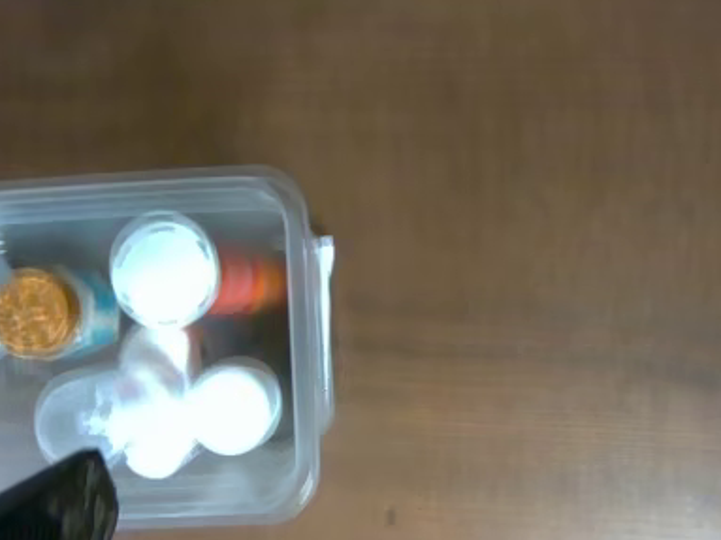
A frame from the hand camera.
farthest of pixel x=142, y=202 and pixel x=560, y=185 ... Pixel x=560, y=185.
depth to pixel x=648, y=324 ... 31.1 centimetres.
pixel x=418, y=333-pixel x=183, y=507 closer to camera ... Pixel x=183, y=507.
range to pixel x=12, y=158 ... 36.8 centimetres.
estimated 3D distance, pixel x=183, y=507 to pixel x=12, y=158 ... 24.2 centimetres.
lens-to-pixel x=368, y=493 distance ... 32.8 centimetres.
